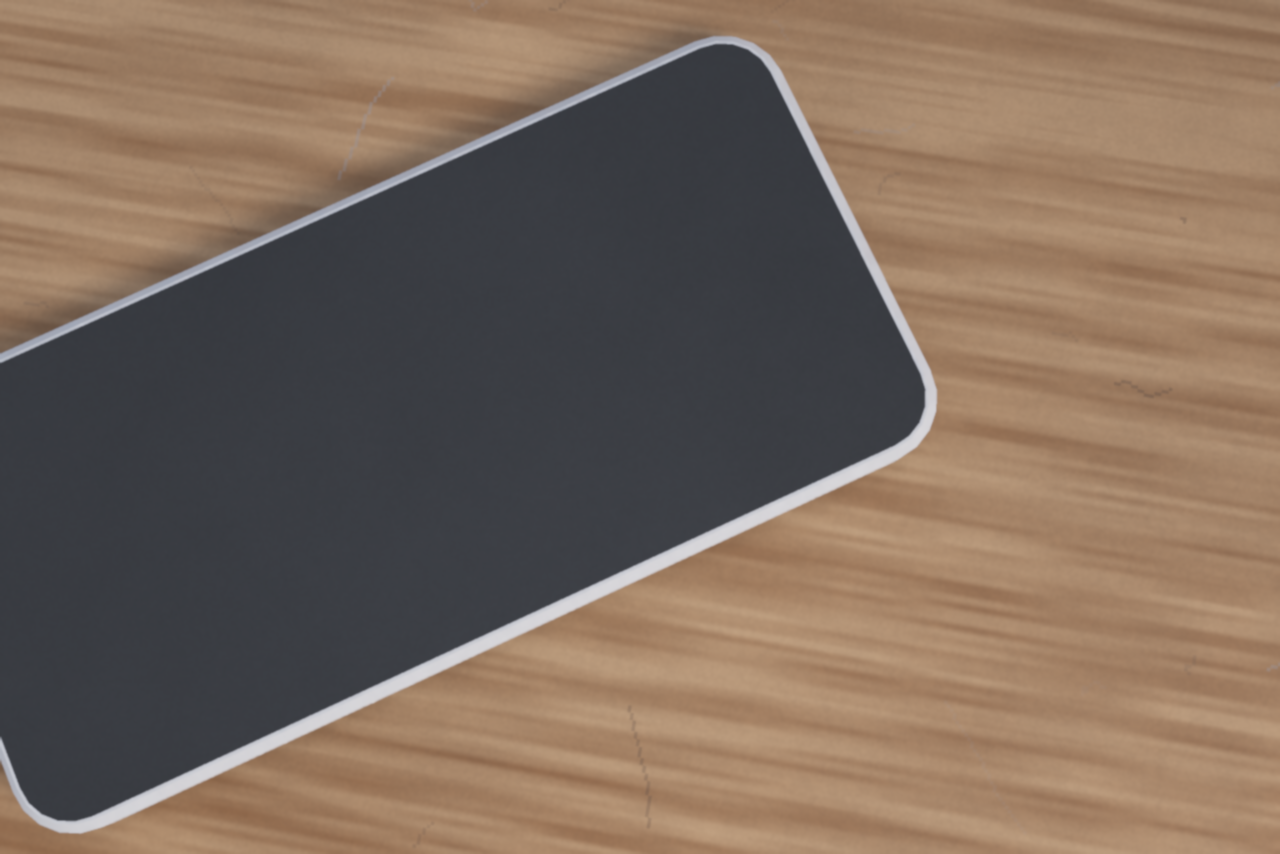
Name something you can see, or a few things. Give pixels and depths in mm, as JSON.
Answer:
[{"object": "phone", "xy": [430, 426], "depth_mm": 214}]

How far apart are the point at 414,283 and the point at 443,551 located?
0.043m

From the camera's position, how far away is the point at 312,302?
0.217m

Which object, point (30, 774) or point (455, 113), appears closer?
point (30, 774)

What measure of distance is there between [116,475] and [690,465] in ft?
0.297

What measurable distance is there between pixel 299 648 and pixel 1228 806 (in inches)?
5.76

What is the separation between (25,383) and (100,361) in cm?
1.2

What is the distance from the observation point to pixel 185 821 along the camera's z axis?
21.5cm

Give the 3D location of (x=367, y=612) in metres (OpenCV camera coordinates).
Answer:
(-0.042, 0.029, 0.210)

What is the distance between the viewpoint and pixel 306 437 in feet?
0.702

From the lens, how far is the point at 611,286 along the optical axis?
0.708 ft

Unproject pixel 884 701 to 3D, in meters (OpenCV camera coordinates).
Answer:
(0.039, 0.043, 0.214)

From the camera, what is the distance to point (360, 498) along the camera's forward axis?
0.212 m

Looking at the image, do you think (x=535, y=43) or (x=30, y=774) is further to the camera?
(x=535, y=43)

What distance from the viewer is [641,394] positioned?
8.40 inches

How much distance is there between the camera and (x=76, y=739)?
8.21 inches

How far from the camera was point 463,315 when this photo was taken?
216 millimetres
